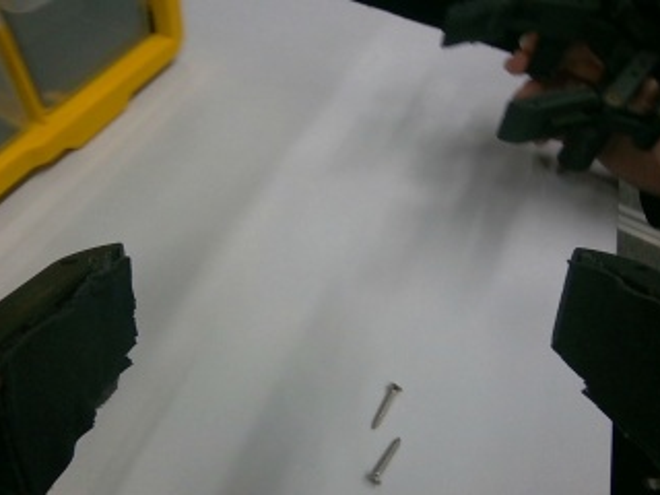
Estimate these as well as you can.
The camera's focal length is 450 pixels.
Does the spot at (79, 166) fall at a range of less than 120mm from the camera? No
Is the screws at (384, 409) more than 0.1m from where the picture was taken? Yes
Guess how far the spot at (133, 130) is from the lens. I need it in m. 0.303m
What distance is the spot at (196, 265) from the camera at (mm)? 255mm
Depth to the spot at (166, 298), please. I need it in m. 0.240m
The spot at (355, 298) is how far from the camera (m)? 0.263m
